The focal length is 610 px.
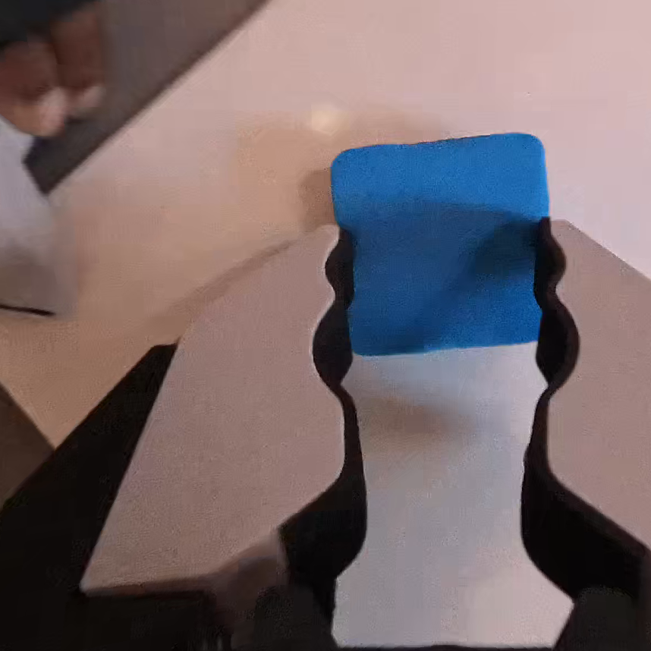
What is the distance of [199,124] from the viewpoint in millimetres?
170

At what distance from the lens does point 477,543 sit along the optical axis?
16.6 centimetres

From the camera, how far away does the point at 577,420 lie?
7.6 cm

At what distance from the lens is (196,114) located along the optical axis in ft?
0.557

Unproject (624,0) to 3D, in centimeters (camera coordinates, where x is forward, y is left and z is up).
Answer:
(14.2, -7.9, 8.6)

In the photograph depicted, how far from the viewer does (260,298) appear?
10.7 cm

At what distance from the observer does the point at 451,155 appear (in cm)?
13.5

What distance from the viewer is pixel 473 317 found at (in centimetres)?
13.9

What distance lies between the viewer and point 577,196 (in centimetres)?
15.0

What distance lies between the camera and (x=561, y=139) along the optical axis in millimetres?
149
